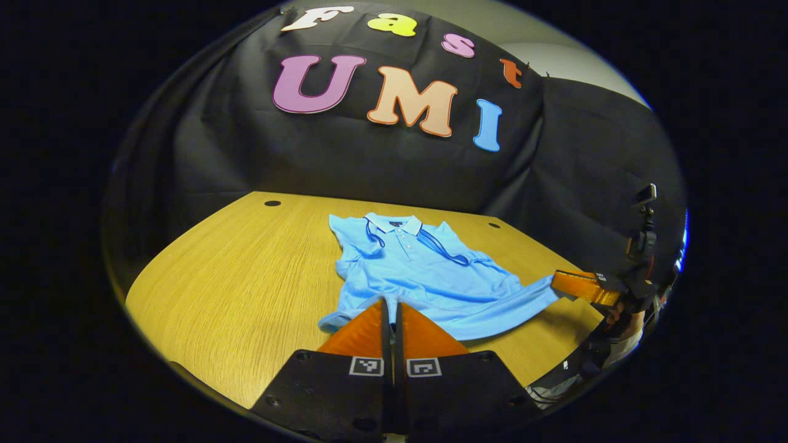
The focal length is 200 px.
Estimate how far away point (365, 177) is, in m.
0.681
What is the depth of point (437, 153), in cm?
69.6
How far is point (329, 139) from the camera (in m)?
0.593
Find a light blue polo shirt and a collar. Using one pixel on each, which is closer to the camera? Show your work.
Light blue polo shirt: at (406, 263), depth ≈ 34.7 cm
Collar: at (411, 223), depth ≈ 53.9 cm
Comparison: 34.7 < 53.9
Answer: light blue polo shirt
